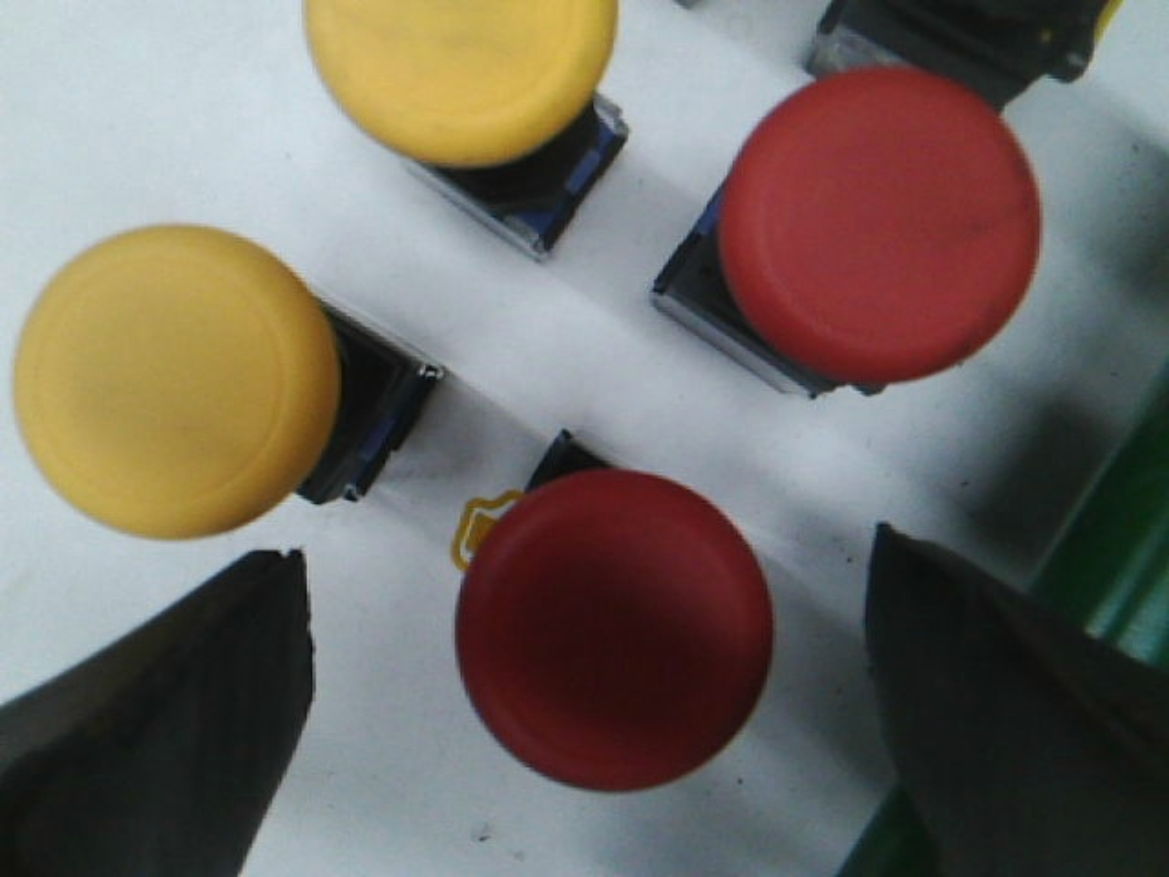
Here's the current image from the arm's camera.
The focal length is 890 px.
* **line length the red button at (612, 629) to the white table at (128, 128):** 147mm.
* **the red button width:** 38mm.
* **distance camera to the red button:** 106mm.
